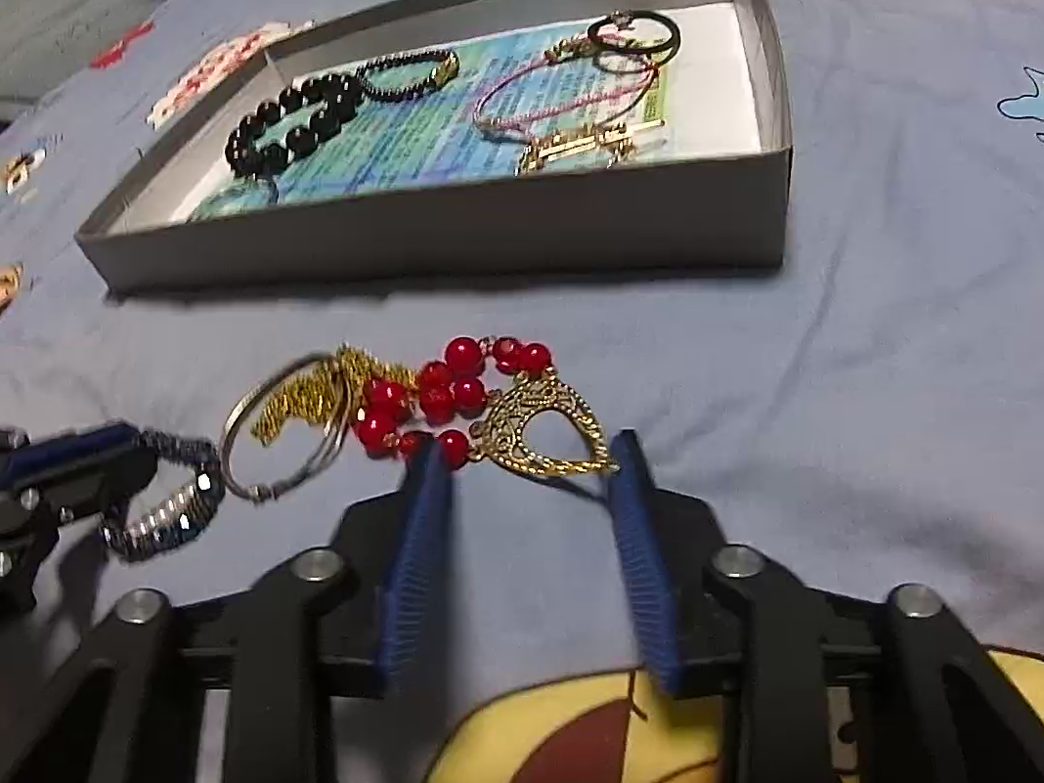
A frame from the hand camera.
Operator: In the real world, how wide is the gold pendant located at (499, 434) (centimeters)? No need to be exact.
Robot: approx. 3 cm
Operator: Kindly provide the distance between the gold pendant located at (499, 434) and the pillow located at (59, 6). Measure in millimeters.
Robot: approx. 1119 mm
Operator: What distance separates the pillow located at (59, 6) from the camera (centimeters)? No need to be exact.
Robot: approx. 71 cm
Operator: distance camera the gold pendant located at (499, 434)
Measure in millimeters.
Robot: approx. 134 mm
